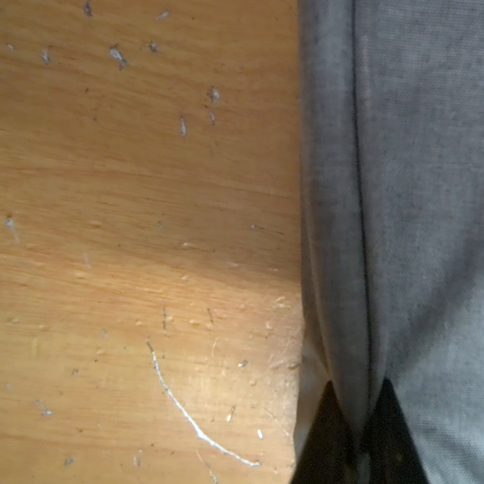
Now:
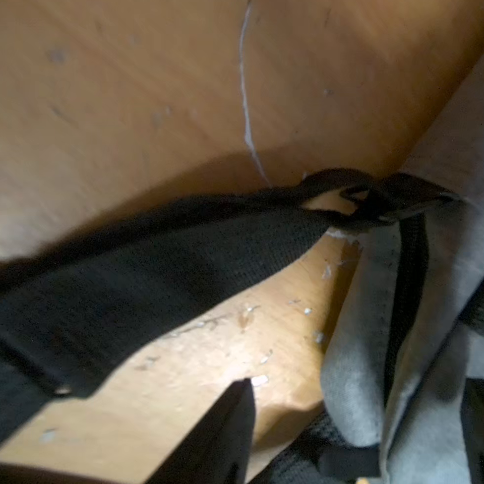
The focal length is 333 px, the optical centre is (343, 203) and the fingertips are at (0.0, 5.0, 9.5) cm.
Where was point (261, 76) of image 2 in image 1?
[186, 388]
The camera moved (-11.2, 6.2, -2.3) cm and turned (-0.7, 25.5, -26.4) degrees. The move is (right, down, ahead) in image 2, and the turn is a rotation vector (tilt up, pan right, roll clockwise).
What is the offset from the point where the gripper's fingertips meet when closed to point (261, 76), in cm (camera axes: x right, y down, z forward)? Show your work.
In image 1: (186, 388)
Lens distortion: small
With the camera's turn undone = (186, 388) rotated by (0.7, -25.5, 26.4) degrees = (-178, 297)
Parallax in x = -178 - 261 = -439 px
Pixels from centre = -178 - 343 = -521 px
Depth = (focal length * move right - pixels from centre * move ahead) / parallax = (333 * (-11.2) - (-521) * (-2.3)) / (-439) = (-3729.6 - 1198.3) / (-439) = -4927.9 / (-439) = 11.2 cm
Right of the camera ~ -2.8 cm
Down from the camera ~ -4.0 cm
From the fingertips = (right, down, depth) - fingertips = (-2.8, -4.0, 11.2) - (0.0, 5.0, 9.5) = (-2.8, -9.0, 1.7) cm
Between the fingers? no
